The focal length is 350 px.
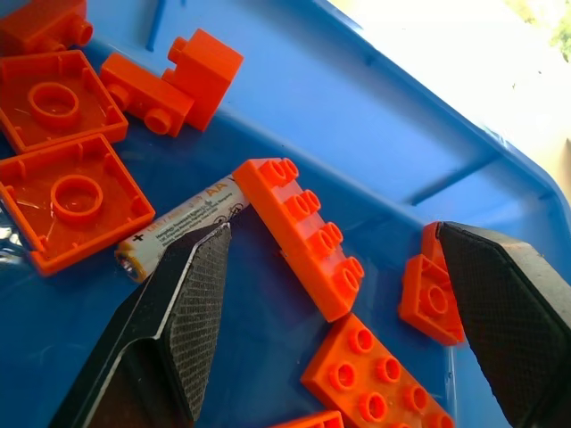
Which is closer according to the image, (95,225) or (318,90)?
(95,225)

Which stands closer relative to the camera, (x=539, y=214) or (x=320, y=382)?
(x=320, y=382)

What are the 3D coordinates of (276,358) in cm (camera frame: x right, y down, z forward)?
(-0.2, 5.0, 12.0)

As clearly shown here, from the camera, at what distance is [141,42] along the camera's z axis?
0.432ft

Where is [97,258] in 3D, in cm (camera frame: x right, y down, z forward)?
(-5.6, 1.4, 10.6)

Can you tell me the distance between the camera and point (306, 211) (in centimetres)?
13.1

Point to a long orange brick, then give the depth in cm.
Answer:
(303, 235), 12.7 cm

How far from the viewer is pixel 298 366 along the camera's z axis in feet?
0.40

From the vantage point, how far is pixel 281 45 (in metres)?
0.13

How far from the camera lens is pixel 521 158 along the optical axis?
16.0 cm

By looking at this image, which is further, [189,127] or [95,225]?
[189,127]

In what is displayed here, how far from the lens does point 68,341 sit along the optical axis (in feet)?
0.31

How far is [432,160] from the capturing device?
16.4cm

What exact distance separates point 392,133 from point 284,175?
0.185 feet

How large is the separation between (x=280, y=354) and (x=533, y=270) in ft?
0.27

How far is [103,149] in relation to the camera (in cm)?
11.1

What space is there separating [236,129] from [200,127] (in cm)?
1.7

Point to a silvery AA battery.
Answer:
(179,227)

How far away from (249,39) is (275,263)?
0.276ft
